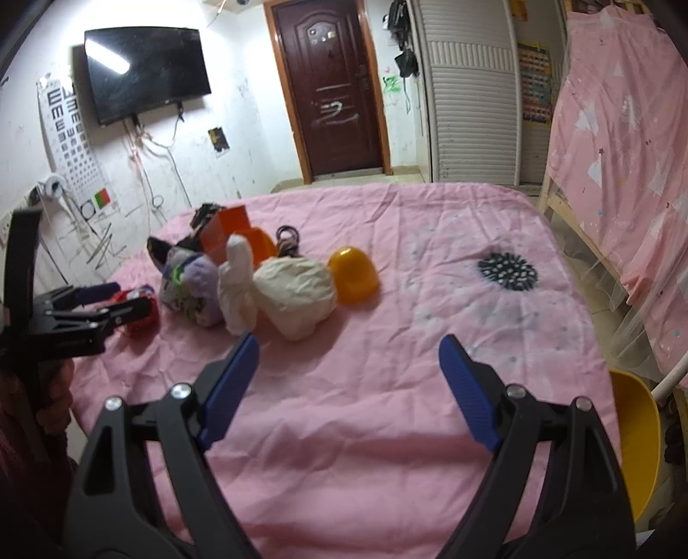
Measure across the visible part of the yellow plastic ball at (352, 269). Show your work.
Real size ≈ 4.1 cm
Edge pixels: (345, 246), (362, 301)
Size in pixels = sqrt((362 - 345)^2 + (301 - 246)^2) = 58 px
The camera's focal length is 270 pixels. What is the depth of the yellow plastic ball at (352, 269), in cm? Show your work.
Depth = focal length * real size / size in pixels = 270 * 4.1 / 58 = 19.1 cm
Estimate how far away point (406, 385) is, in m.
0.132
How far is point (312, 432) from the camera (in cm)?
10.9
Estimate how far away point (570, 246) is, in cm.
117.2
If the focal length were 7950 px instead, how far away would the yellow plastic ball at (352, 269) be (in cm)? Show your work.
Depth = focal length * real size / size in pixels = 7950 * 4.1 / 58 = 562.0 cm
